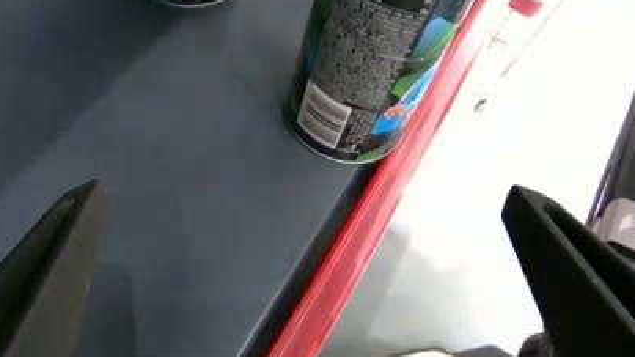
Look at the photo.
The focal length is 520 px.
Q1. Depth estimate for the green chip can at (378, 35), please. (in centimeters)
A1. 20.6 cm

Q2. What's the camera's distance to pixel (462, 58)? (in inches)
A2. 13.3 in

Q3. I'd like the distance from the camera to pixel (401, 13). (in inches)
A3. 7.8 in

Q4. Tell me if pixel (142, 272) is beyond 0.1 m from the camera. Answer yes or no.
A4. Yes

